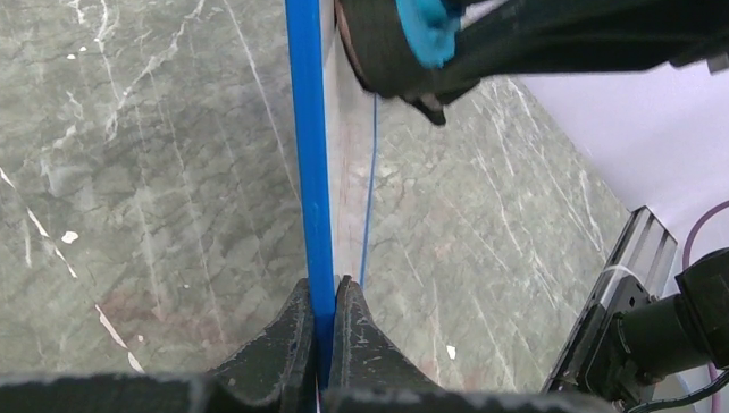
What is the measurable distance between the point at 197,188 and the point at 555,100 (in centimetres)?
54.1

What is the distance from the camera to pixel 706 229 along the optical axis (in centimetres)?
64.7

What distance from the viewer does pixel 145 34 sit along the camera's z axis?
0.33 metres

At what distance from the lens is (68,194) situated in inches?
9.68

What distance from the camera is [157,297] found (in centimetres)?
24.3

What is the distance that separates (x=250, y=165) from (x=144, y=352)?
0.14m

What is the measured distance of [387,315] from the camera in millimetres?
322

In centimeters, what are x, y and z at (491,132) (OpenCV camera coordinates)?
(13.8, -8.1, 54.2)

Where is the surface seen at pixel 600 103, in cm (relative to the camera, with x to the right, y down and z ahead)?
(30.9, -13.4, 65.5)

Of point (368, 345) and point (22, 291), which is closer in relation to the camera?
point (368, 345)

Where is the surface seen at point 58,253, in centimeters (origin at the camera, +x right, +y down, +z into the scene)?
(-14.6, 2.2, 22.8)

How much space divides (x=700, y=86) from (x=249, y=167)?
554 millimetres

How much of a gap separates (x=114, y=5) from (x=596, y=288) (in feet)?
1.60

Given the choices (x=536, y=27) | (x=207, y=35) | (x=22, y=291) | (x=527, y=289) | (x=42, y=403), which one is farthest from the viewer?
(x=527, y=289)

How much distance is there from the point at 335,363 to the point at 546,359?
35.7cm

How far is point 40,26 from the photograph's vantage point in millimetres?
290

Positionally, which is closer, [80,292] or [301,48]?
[301,48]

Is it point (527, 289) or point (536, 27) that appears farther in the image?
point (527, 289)

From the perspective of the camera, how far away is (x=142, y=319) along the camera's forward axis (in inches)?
9.21

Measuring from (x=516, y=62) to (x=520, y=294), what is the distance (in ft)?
1.03

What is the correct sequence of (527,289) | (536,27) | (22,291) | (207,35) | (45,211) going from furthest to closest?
1. (527,289)
2. (207,35)
3. (45,211)
4. (22,291)
5. (536,27)

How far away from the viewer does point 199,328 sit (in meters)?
0.25

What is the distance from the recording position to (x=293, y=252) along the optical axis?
1.007 ft
